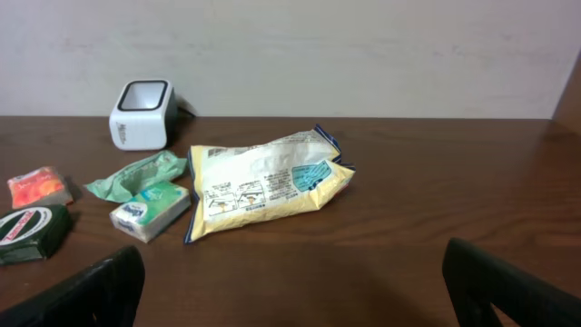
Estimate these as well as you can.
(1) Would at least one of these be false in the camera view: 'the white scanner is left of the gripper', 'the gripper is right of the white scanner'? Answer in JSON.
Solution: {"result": "no"}
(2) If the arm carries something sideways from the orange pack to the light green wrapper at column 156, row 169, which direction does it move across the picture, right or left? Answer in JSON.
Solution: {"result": "right"}
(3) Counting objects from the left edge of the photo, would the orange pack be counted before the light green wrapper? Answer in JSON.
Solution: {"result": "yes"}
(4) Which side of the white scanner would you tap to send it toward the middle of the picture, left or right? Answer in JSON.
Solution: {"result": "left"}
